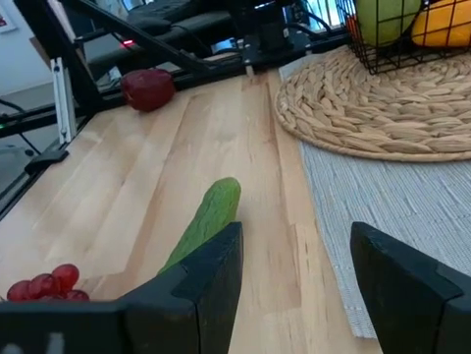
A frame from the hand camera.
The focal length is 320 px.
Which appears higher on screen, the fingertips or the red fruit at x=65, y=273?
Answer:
The fingertips
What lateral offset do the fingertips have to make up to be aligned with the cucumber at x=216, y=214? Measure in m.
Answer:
0.052 m to the left
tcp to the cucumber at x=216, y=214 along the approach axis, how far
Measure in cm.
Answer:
Around 11.9 cm
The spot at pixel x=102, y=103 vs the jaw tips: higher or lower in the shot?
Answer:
Higher
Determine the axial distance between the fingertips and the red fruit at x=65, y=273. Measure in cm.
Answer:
Around 9.1 cm
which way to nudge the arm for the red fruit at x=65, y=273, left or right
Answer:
Left
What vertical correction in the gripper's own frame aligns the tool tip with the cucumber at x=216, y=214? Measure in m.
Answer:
0.054 m down
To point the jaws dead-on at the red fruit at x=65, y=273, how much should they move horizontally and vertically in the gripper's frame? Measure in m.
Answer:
0.158 m to the left and 0.087 m down
